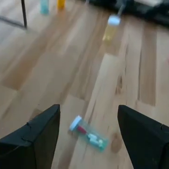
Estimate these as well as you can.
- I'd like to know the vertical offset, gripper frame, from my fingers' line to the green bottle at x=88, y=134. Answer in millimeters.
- Down 107 millimetres.
